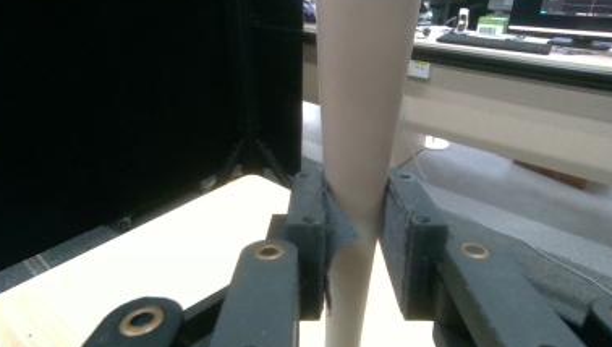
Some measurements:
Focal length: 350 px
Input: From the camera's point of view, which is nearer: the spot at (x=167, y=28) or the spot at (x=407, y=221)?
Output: the spot at (x=407, y=221)
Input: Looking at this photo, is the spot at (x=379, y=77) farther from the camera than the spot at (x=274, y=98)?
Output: no
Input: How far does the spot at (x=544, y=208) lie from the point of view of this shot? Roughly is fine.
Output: about 1.5m
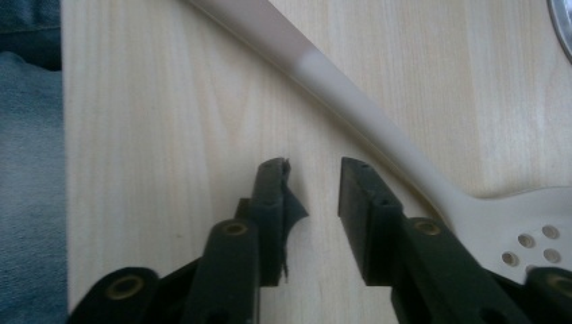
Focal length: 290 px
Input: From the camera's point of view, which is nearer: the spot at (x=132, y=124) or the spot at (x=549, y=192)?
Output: the spot at (x=132, y=124)
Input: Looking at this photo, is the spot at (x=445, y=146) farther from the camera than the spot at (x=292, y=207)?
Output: yes
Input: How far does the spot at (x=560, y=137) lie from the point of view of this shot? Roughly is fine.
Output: about 0.2m
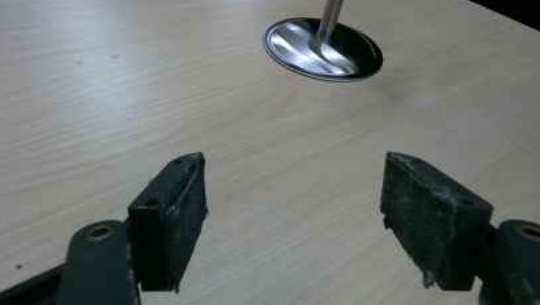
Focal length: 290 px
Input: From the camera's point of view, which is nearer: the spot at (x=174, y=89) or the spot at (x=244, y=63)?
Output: the spot at (x=174, y=89)
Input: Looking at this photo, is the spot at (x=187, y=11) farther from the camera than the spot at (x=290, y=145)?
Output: yes
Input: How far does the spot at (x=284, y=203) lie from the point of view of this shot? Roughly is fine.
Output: about 0.2m
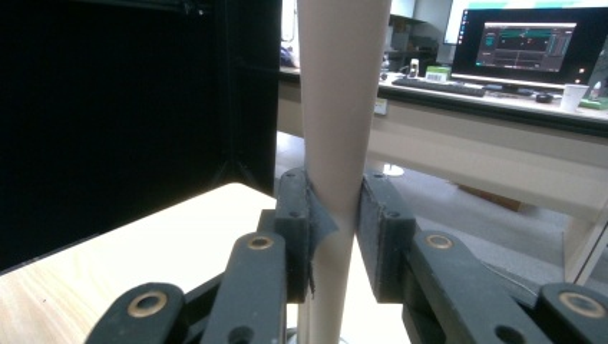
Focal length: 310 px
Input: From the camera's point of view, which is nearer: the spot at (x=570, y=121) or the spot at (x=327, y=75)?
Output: the spot at (x=327, y=75)
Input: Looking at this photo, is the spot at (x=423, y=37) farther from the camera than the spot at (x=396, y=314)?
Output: yes
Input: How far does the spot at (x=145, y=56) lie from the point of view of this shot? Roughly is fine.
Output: about 1.2m
